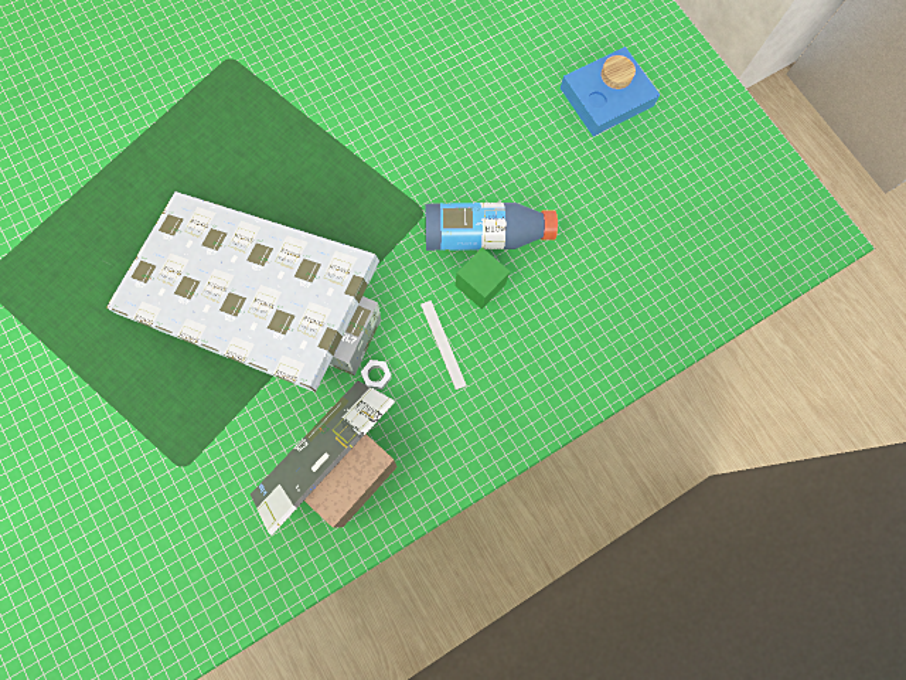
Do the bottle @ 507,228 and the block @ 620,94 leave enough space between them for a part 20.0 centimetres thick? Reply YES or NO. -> NO
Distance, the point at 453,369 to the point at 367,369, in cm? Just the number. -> 8.5
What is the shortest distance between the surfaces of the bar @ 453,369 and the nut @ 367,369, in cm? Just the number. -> 5.5
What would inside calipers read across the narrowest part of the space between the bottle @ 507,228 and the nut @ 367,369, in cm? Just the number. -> 12.2
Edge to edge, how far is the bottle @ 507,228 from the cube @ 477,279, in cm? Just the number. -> 0.5
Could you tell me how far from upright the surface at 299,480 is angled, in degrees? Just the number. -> 31
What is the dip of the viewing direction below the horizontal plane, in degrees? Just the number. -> 75
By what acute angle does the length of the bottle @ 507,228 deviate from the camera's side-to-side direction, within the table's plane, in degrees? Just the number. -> 2
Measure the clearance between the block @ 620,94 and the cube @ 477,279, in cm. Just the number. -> 19.7
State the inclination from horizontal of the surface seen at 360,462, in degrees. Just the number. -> 0
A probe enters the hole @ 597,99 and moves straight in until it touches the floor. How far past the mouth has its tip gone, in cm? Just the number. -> 0.4
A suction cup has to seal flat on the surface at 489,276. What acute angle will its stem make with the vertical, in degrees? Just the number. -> 0
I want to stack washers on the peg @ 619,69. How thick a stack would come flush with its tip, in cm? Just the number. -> 1.0
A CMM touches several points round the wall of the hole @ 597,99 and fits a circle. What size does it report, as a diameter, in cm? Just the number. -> 2.0
